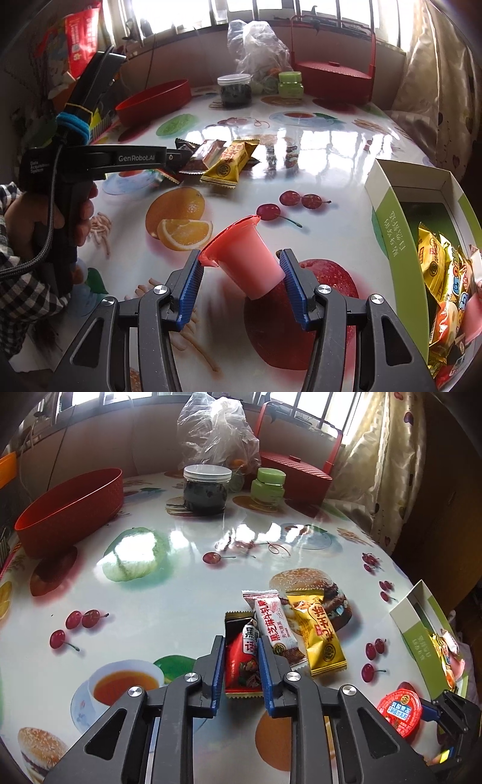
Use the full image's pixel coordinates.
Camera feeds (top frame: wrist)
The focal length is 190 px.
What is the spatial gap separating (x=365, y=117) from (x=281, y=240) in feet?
1.073

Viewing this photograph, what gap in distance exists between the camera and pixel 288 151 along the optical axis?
0.705ft

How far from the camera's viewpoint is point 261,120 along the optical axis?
27.9 centimetres

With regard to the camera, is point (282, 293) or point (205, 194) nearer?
point (282, 293)

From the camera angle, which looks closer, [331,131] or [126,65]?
[331,131]

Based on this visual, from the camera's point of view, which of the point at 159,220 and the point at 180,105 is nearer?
the point at 159,220

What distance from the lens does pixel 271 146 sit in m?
0.225

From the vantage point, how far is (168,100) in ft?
1.161

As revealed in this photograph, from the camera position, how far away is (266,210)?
16.2 cm

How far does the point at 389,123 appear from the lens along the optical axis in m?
0.260

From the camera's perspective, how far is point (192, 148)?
0.213m

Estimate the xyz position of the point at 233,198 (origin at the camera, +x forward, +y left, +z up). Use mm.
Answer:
(176, 7, 6)

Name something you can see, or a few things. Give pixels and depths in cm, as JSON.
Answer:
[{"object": "jelly cup", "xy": [244, 259], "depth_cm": 9.4}]

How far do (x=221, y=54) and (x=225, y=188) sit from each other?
0.546m

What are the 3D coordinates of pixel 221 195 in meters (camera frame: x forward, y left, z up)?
(0.181, 0.018, 0.010)

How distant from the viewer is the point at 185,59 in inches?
18.52

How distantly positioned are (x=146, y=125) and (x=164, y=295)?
394 mm

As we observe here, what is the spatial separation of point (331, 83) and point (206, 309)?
0.458m
